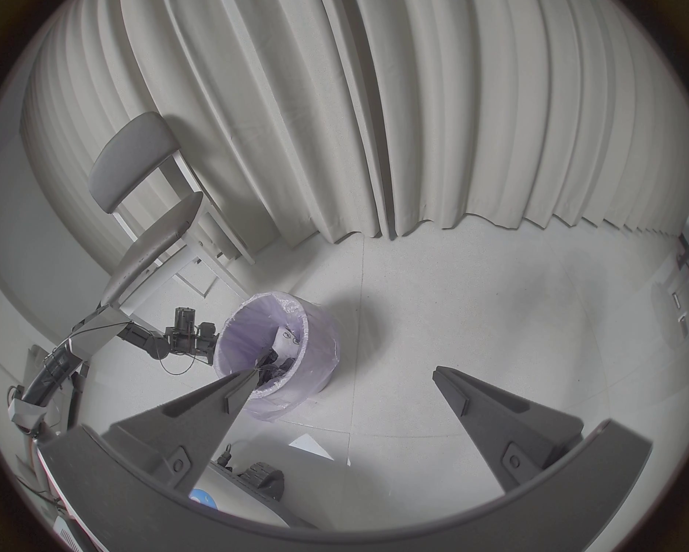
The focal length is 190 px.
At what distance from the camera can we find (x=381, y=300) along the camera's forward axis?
0.601 metres

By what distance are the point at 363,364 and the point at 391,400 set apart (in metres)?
0.122

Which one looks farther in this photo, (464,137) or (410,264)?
(410,264)

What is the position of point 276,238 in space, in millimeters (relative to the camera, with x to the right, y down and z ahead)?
(-352, -197, 952)

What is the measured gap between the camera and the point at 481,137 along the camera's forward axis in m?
0.433

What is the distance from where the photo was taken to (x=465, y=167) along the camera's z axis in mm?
512

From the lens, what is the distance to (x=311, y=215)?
805 mm

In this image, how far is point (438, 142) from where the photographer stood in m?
0.472

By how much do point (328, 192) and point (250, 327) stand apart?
1.667 ft

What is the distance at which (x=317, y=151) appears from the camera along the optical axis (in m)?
0.540

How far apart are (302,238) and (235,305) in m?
0.426

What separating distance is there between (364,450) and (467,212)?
34.77 inches

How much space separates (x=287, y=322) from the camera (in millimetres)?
436

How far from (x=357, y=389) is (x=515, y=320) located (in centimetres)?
49.6

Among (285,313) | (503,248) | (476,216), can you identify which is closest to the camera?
(285,313)

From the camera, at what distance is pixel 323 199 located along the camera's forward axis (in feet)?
2.160

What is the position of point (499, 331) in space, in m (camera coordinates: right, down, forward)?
(0.435, 0.154, 0.433)

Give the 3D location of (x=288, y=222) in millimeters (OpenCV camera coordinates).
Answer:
(-238, -230, 780)

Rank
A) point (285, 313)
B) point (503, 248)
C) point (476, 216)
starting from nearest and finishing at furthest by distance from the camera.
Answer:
point (285, 313) → point (503, 248) → point (476, 216)

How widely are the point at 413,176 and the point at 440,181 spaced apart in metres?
0.102

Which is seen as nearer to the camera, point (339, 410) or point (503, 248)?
point (339, 410)

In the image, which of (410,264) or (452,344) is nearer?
(452,344)

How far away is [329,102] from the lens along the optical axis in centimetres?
41.3
